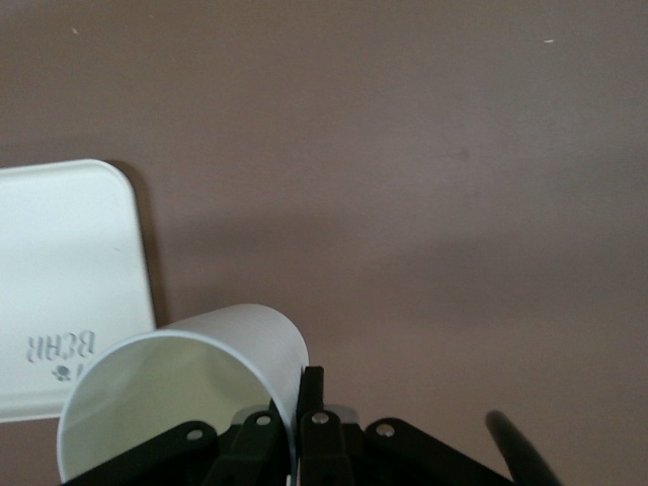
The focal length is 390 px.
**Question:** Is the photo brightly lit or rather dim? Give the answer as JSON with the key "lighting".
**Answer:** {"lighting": "rather dim"}

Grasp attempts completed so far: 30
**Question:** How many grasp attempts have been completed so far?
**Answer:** So far, 30 grasp attempts have been completed.

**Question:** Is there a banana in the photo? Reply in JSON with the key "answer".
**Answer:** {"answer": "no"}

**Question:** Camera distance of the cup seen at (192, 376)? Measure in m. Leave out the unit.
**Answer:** 0.190

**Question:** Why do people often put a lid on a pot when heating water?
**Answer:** A lid keeps the heat in, so the water boils sooner.

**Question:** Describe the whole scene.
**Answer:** A black gripper at the bottom of the view is at the rim of a white cup lying with its open end toward the camera. To the left is a pale, flat item with rounded corners and some dark printing on it. Everything is set against a plain brown surface that is otherwise mostly empty.

